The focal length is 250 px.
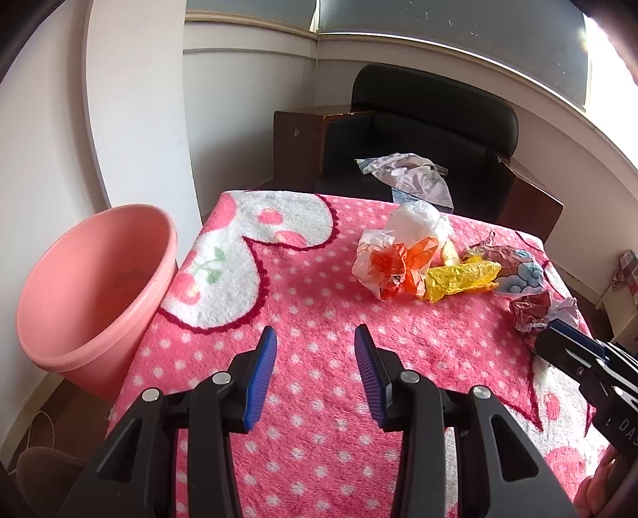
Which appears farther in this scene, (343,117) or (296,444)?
(343,117)

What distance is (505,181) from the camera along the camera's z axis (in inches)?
20.19

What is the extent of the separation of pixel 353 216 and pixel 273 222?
95mm

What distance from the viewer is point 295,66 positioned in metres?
1.002

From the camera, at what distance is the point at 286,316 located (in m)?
0.187

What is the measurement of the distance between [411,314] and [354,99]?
3.747ft

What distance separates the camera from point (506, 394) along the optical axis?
0.139m

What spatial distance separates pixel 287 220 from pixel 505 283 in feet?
0.844

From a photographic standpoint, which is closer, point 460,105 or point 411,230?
point 411,230

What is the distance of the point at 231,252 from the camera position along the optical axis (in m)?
0.233

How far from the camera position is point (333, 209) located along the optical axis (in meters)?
0.294

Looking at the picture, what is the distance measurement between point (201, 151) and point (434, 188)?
90.4 centimetres

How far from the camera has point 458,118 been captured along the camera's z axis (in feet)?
2.633

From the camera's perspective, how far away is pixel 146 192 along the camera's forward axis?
1.734ft

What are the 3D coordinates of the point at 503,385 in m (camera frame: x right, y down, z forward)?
(0.155, 0.096, 0.146)

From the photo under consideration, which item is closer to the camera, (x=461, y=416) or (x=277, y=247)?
(x=461, y=416)

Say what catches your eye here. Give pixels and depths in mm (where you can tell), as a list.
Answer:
- white plastic bag [415, 219]: 220 mm
- orange wrapper [399, 265]: 175 mm
- yellow wrapper [459, 277]: 195 mm
- pink dotted blanket [319, 319]: 188 mm
- pink bin [92, 287]

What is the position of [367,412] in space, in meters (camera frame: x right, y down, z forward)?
(0.031, 0.090, 0.137)
